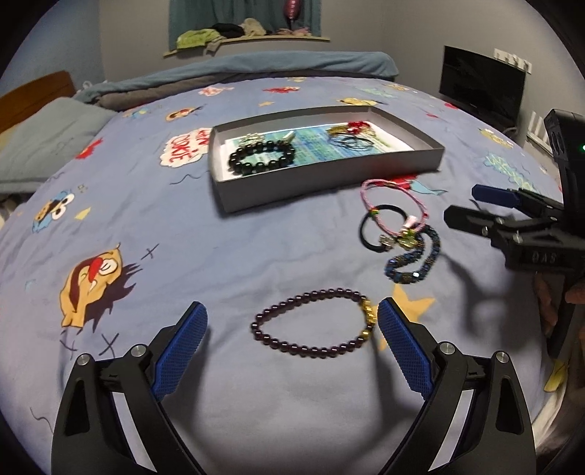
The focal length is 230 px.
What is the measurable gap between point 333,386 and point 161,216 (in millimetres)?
219

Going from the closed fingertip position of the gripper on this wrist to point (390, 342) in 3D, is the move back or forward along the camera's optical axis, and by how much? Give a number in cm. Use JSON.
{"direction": "back", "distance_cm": 3.5}

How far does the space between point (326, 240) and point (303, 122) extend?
0.264m

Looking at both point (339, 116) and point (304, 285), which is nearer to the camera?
point (304, 285)

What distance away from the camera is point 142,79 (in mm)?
716

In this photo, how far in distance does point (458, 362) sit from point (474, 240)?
16.2 cm

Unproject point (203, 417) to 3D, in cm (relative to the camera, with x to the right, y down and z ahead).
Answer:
(-4.8, 9.5, 8.7)

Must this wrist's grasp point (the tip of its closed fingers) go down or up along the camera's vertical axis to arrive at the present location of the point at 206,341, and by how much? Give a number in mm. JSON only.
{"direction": "down", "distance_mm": 26}

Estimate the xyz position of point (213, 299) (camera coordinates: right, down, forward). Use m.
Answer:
(-0.052, 0.039, 0.141)

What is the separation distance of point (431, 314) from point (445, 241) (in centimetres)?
7.7

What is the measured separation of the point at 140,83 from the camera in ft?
2.325

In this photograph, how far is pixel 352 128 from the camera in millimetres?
346

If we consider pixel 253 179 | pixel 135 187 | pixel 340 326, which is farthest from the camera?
pixel 135 187

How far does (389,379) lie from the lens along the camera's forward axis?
101mm

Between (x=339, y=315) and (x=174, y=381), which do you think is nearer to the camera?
(x=174, y=381)

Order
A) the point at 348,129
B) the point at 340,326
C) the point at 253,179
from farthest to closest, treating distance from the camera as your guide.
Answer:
1. the point at 348,129
2. the point at 253,179
3. the point at 340,326

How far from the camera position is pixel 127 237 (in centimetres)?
18.7

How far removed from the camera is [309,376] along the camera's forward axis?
0.351 feet

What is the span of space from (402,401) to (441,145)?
30.3 centimetres

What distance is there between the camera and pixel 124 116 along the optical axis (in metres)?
0.590

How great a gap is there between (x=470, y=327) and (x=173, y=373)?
0.587ft

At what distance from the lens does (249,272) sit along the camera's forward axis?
159 millimetres

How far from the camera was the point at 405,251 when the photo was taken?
0.165 meters

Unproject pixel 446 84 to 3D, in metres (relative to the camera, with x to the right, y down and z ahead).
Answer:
(1.175, -1.196, 1.093)

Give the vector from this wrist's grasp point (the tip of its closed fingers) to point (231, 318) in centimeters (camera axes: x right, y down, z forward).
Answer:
(-3.8, 1.3, 0.1)

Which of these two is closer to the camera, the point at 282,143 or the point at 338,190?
the point at 338,190

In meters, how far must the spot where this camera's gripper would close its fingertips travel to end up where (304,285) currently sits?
0.021
